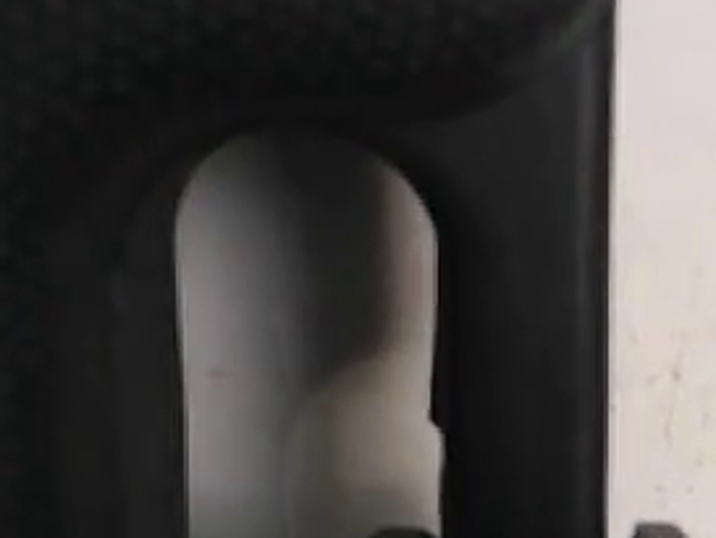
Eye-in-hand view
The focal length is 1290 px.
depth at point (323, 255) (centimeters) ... 14
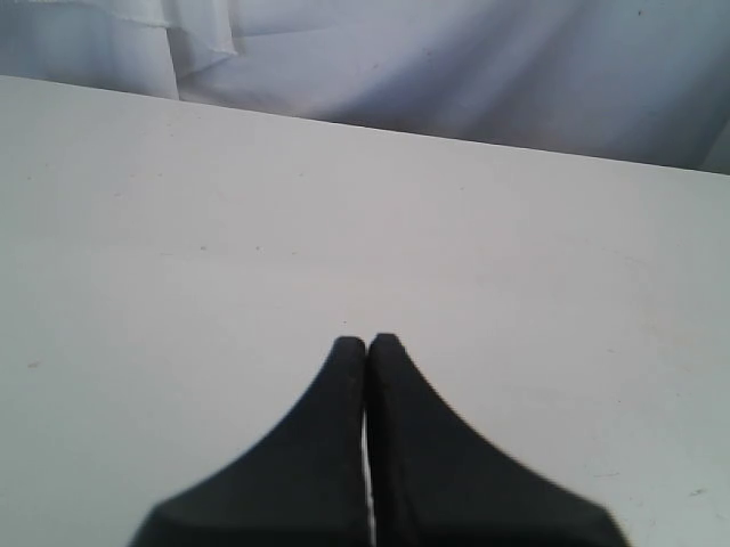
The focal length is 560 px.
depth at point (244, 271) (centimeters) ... 43
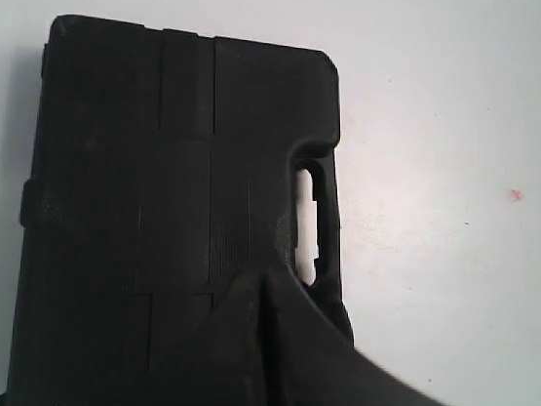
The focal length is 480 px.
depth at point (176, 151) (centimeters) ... 32
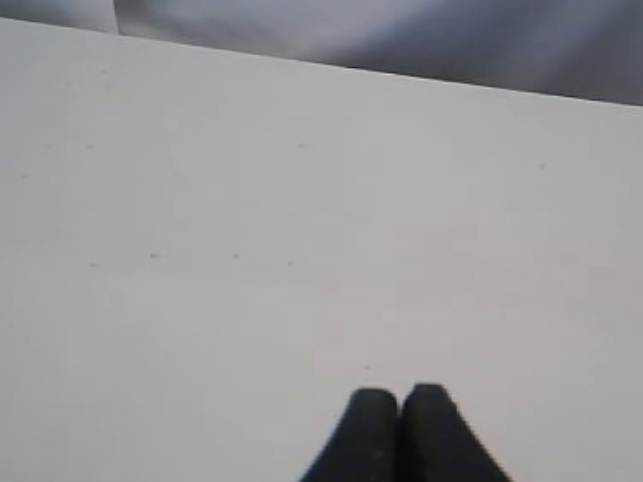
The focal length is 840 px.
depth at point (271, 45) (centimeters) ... 89
